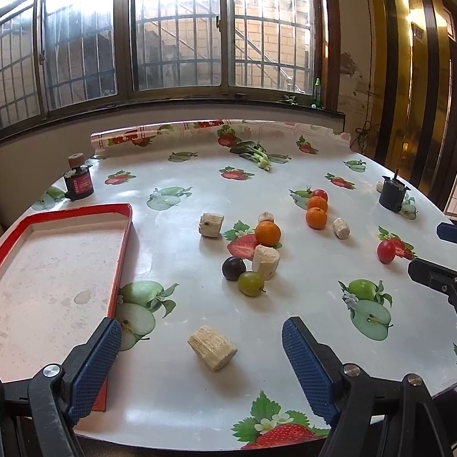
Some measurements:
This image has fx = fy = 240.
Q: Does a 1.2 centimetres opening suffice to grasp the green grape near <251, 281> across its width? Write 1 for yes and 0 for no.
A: 0
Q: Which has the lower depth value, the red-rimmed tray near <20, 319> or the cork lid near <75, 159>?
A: Going with the red-rimmed tray.
